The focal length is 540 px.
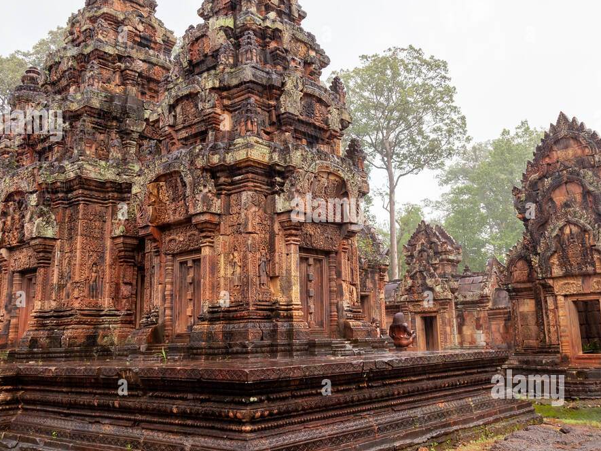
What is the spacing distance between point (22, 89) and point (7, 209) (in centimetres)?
531

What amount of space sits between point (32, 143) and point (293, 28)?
8345mm

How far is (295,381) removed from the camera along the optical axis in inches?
196

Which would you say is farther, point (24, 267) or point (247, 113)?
point (24, 267)

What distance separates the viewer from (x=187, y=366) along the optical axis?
18.3 ft

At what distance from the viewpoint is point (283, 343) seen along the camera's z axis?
7.71 m

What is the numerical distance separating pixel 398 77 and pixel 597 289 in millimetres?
20162

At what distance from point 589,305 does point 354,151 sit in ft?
28.8

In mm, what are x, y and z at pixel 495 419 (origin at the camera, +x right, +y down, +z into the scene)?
(2745, 2730, 7342)

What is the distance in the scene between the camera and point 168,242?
9.44 meters

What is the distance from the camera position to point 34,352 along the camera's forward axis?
36.5 feet

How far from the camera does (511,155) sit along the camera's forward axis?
3621cm

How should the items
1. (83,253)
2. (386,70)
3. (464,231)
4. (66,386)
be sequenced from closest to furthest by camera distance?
(66,386) < (83,253) < (386,70) < (464,231)

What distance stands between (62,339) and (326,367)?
7879mm

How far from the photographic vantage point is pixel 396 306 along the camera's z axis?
70.0 ft

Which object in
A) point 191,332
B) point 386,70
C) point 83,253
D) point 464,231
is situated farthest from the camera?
point 464,231

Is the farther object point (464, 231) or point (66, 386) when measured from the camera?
point (464, 231)

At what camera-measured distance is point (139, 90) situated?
13850 millimetres

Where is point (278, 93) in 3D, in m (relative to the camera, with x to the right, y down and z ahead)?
(-0.37, -2.28, 9.39)

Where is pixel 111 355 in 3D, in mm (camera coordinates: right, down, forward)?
(-3801, 2631, 10961)

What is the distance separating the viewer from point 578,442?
650cm

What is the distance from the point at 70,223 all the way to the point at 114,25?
17.9ft
